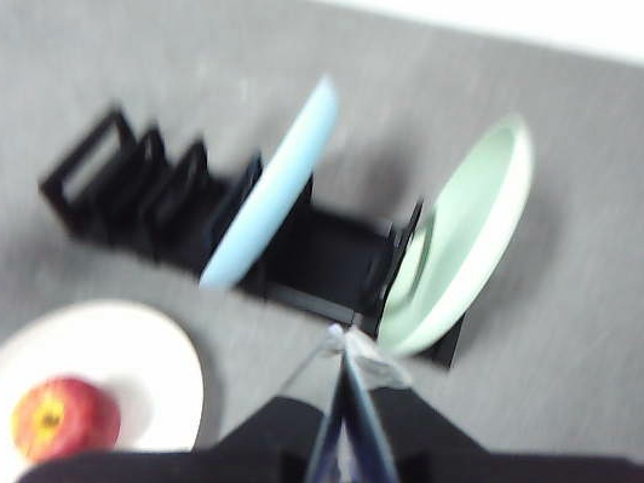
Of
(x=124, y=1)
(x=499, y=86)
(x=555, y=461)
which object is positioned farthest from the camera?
(x=124, y=1)

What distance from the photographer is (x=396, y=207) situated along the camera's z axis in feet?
1.871

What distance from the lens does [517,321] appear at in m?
0.485

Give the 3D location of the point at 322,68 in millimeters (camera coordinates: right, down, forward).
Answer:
(1, -222, 700)

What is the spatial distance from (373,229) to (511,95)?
0.891 feet

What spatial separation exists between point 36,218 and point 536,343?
0.513m

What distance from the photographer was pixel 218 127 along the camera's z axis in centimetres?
65.1

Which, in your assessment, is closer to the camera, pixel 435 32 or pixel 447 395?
pixel 447 395

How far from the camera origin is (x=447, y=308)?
34.4cm

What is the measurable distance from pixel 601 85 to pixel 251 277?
1.592 ft

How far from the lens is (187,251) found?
1.764ft

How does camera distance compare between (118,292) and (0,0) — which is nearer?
(118,292)

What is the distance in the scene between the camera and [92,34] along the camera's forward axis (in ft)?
2.522

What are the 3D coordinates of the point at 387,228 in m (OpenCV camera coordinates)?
(0.065, -0.013, 0.537)

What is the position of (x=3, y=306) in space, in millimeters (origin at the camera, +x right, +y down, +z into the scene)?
(-300, 62, 530)

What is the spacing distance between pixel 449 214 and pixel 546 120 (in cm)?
24.0

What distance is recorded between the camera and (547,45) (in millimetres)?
698

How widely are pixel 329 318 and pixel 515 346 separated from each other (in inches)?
6.45

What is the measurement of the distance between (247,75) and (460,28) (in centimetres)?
29.2

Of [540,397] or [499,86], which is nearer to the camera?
[540,397]

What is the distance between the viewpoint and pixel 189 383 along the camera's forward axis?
45.5cm

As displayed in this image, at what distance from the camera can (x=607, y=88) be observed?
2.122 feet

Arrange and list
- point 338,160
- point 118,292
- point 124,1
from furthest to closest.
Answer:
point 124,1, point 338,160, point 118,292
